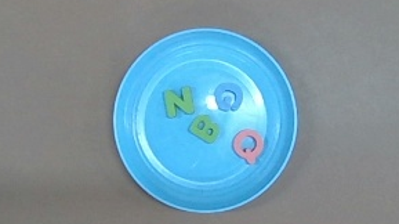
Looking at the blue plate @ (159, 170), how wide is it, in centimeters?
Something like 20.0 cm.
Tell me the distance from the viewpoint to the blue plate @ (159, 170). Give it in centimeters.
Roughly 59.8 cm.
